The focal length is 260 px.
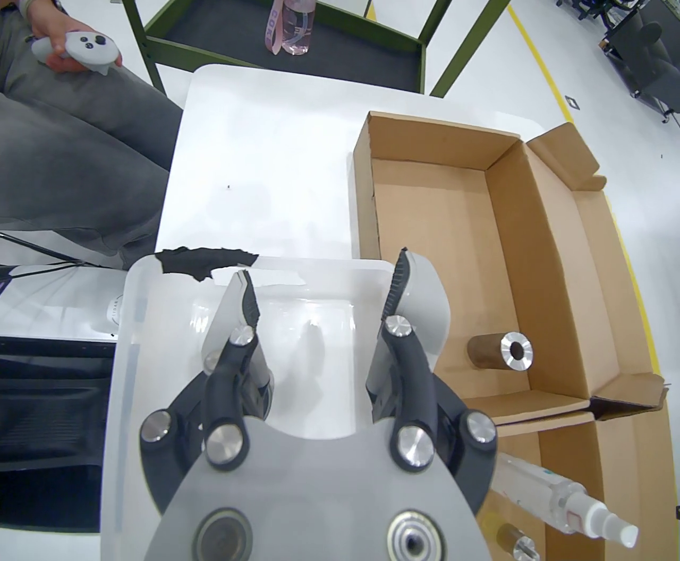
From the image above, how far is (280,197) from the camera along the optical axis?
1.012 feet

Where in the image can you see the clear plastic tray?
[131,329]

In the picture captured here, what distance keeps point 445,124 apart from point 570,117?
2157 mm

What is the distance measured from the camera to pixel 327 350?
0.27 meters

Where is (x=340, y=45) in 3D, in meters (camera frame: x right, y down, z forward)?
(0.022, -0.621, 0.671)

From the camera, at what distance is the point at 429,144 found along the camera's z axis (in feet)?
1.06

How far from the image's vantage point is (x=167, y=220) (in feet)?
0.91

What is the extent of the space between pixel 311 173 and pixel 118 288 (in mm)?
426

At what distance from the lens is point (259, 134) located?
32.7cm

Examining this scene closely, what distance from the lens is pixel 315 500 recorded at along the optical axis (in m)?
0.05

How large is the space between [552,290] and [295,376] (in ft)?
0.99

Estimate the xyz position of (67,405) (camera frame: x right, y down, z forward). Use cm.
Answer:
(-50.8, 25.8, 44.4)

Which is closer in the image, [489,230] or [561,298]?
[561,298]

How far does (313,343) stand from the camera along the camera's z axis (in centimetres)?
26.7

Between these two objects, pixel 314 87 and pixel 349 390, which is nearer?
pixel 349 390

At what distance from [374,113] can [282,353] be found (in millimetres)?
280

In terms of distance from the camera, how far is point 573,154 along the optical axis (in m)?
0.34

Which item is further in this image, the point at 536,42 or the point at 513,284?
the point at 536,42
